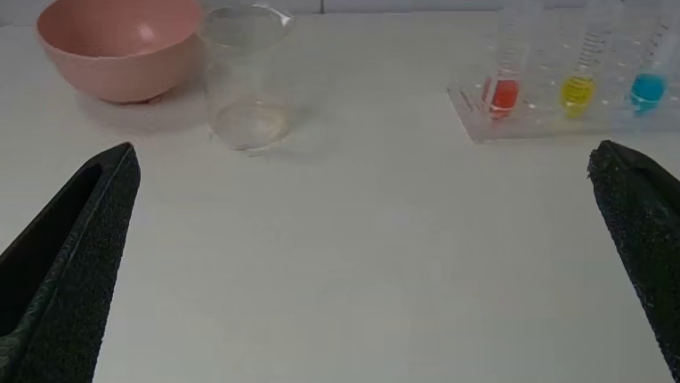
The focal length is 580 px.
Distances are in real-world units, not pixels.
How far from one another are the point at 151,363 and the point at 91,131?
23.8cm

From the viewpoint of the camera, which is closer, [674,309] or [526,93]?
[674,309]

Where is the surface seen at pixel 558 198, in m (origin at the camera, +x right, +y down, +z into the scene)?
(0.179, 0.005, 0.477)

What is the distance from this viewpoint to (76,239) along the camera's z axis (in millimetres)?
88

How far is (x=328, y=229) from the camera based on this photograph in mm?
440

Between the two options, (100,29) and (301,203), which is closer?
(301,203)

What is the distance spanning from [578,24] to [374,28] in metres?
0.239

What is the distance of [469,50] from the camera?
0.615 metres

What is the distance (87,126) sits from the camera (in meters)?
0.504

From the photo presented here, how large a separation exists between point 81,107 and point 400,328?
1.161 feet

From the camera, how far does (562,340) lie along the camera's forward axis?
1.268ft

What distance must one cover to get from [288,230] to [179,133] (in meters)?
0.147

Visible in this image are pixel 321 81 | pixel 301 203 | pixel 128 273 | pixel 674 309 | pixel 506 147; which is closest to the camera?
pixel 674 309

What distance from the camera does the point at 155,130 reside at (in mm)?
506

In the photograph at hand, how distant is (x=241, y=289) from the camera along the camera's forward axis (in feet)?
1.305

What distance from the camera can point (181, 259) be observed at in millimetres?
412

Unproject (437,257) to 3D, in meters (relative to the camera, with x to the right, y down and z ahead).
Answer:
(0.072, 0.049, 0.427)

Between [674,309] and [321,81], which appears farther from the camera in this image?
[321,81]

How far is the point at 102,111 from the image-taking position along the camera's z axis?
0.519m

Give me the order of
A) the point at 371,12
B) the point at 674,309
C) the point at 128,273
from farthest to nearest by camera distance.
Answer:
1. the point at 371,12
2. the point at 128,273
3. the point at 674,309

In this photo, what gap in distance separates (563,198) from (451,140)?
0.349 feet

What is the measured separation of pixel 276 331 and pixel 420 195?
16.7 centimetres

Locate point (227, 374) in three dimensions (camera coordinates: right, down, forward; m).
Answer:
(-0.070, 0.113, 0.354)
